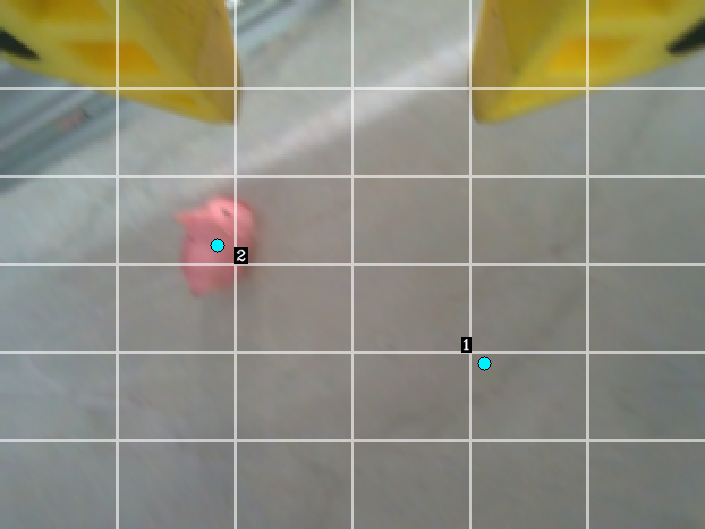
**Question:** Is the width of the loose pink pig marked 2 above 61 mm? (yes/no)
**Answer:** no

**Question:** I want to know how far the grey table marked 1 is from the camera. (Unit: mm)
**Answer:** 198 mm

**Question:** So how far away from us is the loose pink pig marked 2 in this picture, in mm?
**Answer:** 201 mm

